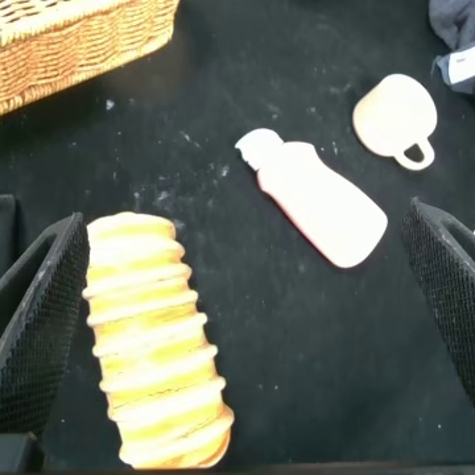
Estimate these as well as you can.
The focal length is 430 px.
How much distance separates the camera from the pink bottle? Measure in cm.
29.0 cm

Estimate the actual length of the pink bottle. Measure in cm.
11.6 cm

